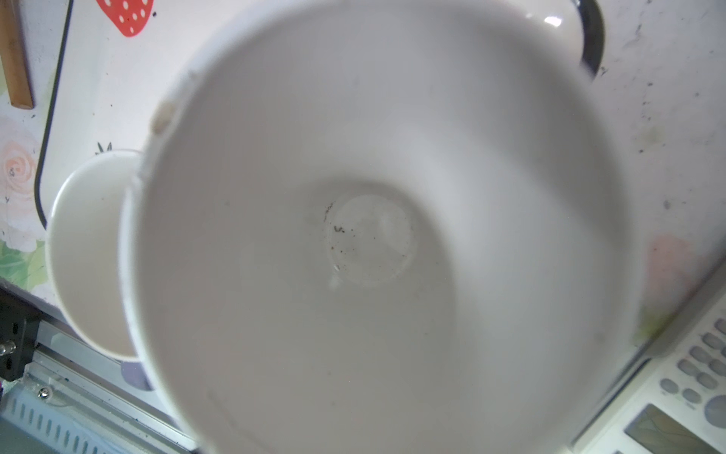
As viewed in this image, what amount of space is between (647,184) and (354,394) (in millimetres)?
208

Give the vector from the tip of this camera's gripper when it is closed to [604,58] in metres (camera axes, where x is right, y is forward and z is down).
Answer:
(0.151, 0.059, -0.153)

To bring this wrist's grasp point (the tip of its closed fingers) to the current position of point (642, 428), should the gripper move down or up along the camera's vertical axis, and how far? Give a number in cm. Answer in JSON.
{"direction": "down", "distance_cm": 5.5}

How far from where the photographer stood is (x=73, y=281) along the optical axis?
123 millimetres

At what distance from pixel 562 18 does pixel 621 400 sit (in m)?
0.215

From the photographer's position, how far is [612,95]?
0.154 meters

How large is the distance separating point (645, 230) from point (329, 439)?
0.214m

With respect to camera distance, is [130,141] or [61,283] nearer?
[61,283]

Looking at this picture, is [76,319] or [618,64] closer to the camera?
[76,319]

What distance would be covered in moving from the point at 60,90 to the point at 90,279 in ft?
0.606

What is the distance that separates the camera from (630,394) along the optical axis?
153 mm

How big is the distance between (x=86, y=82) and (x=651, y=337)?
17.34 inches

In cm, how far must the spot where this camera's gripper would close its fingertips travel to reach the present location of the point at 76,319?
13.2

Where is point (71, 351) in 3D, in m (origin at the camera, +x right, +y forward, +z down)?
(-0.266, 0.237, 0.097)

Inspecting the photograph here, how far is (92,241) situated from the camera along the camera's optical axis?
13.1 centimetres

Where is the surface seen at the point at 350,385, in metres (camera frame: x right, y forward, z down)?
(-0.002, 0.082, 0.044)

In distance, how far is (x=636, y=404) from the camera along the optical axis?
0.152 meters

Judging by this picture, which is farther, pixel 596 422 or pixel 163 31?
pixel 163 31

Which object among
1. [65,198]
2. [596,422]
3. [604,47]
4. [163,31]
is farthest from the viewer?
[163,31]

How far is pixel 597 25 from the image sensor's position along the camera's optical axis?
13.8 cm

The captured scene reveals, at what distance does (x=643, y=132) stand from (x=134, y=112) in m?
0.354

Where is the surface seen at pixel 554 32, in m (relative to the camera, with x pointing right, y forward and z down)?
(0.115, 0.148, -0.113)

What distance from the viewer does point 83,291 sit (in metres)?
0.125

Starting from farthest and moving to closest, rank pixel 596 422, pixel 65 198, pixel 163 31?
pixel 163 31, pixel 596 422, pixel 65 198

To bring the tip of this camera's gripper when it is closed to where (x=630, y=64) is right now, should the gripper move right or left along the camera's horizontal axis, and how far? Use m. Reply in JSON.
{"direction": "right", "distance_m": 0.164}

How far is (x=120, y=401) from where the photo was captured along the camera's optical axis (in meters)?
0.232

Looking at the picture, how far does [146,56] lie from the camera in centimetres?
19.7
